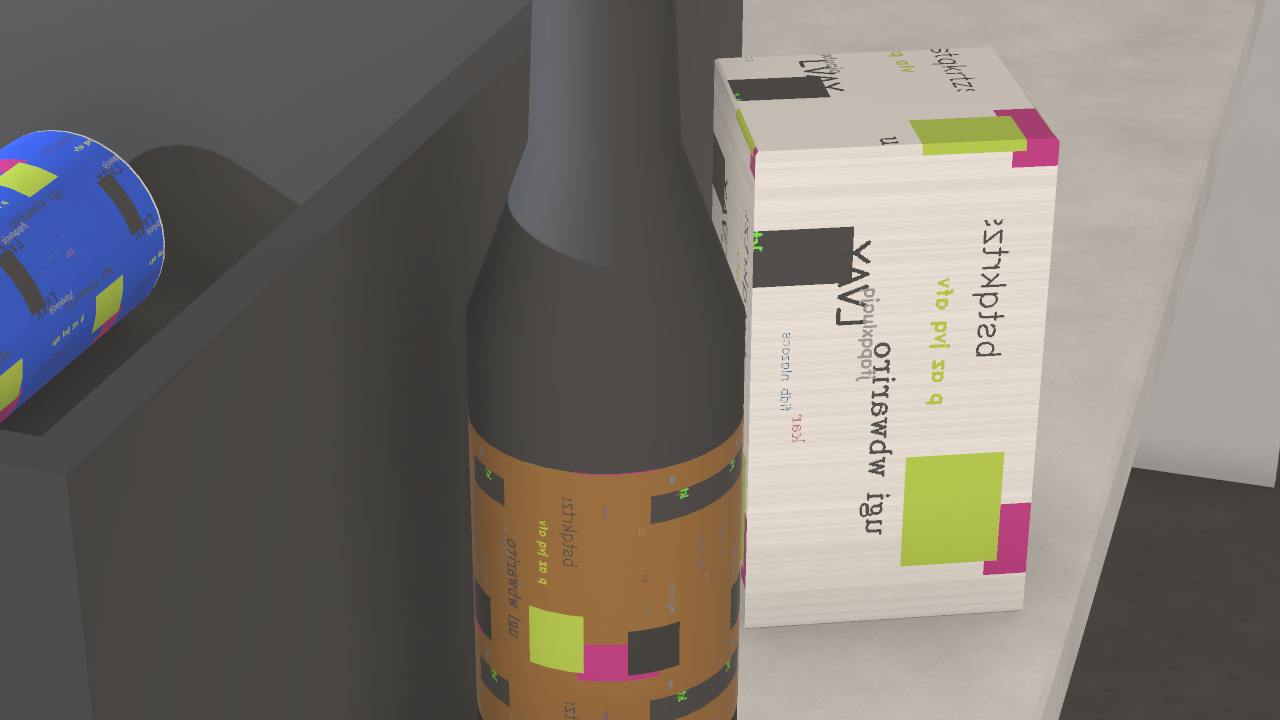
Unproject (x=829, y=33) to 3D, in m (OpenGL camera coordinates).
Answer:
(0.081, 0.140, -1.126)

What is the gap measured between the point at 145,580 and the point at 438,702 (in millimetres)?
167

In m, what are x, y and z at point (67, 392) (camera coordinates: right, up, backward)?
(-0.179, -0.010, -0.820)

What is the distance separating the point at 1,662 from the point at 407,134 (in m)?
0.162

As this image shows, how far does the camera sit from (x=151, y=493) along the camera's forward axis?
463 mm

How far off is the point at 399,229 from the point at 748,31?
0.591 metres

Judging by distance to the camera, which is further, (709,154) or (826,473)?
(709,154)

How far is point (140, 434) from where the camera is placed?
0.456 metres

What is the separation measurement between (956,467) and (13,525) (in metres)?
0.312

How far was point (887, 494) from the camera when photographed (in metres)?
0.690

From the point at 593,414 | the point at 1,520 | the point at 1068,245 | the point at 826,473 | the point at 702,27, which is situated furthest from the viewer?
the point at 1068,245

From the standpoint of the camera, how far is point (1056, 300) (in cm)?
88.8

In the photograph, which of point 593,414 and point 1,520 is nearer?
point 1,520

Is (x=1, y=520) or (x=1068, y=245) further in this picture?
(x=1068, y=245)

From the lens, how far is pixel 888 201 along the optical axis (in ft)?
2.138

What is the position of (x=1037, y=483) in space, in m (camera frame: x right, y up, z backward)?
(0.118, -0.037, -0.776)

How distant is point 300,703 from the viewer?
0.542m

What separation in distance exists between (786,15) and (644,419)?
2.067ft

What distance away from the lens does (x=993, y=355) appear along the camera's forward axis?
675 mm

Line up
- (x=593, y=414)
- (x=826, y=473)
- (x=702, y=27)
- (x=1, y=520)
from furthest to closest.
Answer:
(x=702, y=27) → (x=826, y=473) → (x=593, y=414) → (x=1, y=520)

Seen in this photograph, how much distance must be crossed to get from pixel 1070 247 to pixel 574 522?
417mm

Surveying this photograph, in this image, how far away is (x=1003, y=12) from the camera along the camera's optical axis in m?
1.150

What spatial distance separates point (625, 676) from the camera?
1.864 ft
